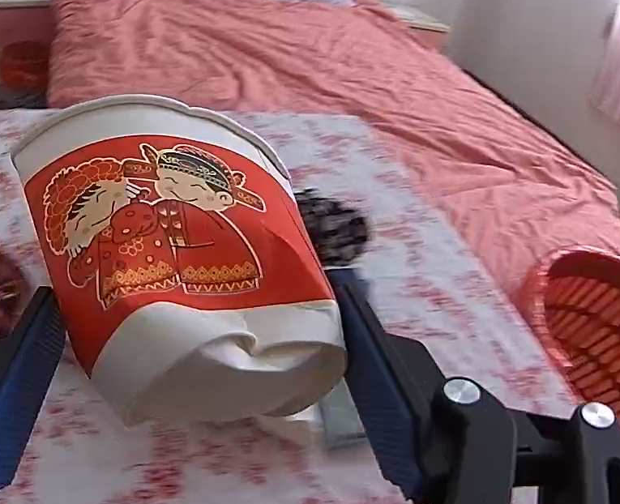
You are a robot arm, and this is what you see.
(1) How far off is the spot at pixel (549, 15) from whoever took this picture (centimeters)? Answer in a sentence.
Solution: Relative to the camera, the spot at pixel (549, 15) sits at a depth of 257 cm.
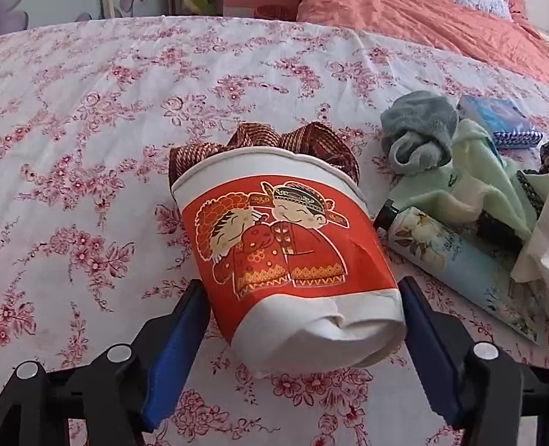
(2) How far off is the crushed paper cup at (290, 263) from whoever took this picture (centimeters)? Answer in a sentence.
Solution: Relative to the camera, the crushed paper cup at (290, 263) sits at a depth of 10 cm.
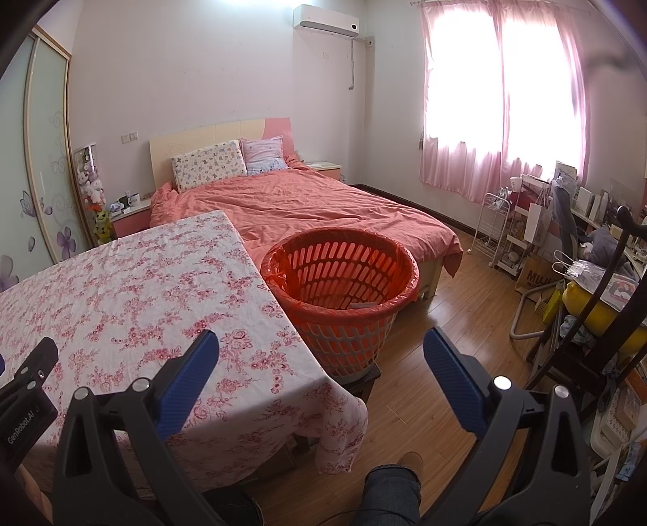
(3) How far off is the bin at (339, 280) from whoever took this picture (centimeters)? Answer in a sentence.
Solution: Relative to the camera, the bin at (339, 280) sits at a depth of 61 cm.
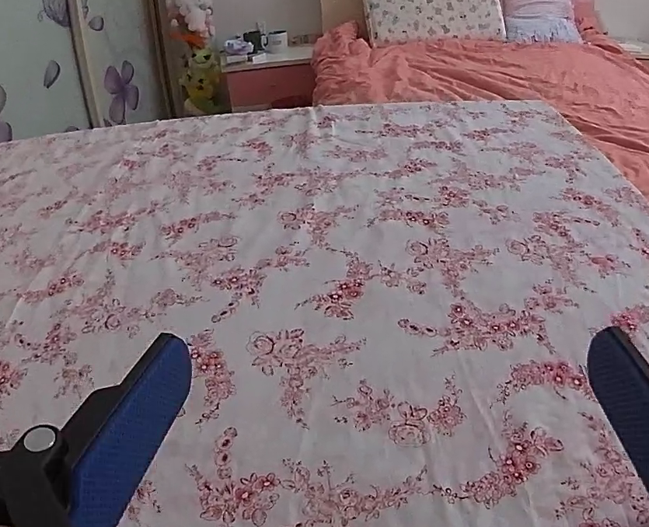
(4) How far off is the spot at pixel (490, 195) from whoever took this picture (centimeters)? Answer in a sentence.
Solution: Relative to the camera, the spot at pixel (490, 195) sits at a depth of 42 cm.
